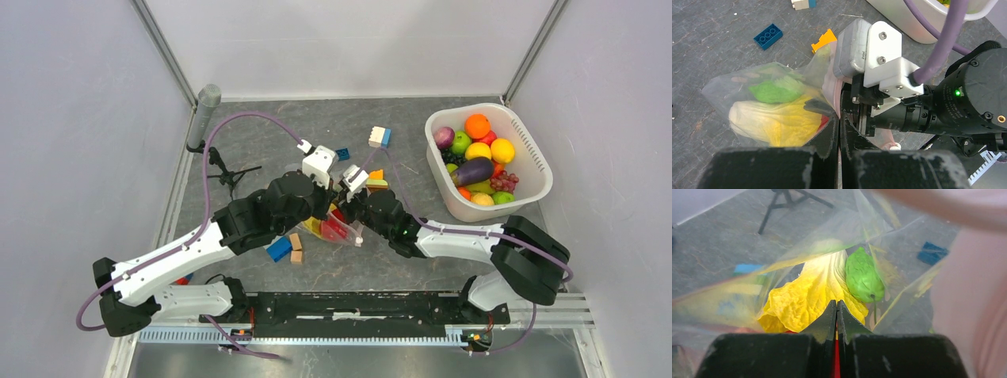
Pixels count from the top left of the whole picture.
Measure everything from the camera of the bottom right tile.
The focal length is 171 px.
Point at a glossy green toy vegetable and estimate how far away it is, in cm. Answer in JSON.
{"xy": [863, 277], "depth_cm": 19.4}
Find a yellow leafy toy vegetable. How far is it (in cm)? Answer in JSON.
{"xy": [806, 298], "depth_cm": 18.0}
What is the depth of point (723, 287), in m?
0.329
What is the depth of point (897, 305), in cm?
29.3
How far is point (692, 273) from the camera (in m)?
0.351
